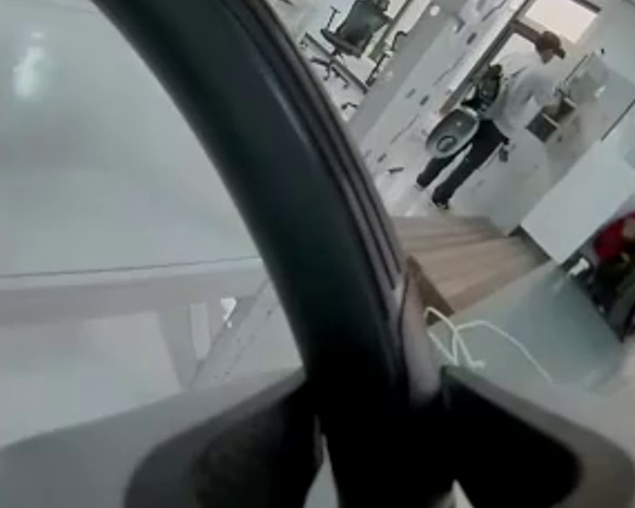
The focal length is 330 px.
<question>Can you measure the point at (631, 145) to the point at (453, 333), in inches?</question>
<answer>100.6 inches</answer>
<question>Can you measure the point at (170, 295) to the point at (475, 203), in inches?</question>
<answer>121.7 inches</answer>
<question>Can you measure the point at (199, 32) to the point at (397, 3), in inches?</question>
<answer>211.9 inches</answer>
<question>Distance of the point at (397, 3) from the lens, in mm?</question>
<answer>3937 millimetres</answer>
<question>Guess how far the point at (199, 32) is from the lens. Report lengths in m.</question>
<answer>0.058 metres</answer>
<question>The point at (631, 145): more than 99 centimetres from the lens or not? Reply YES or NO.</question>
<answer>YES</answer>
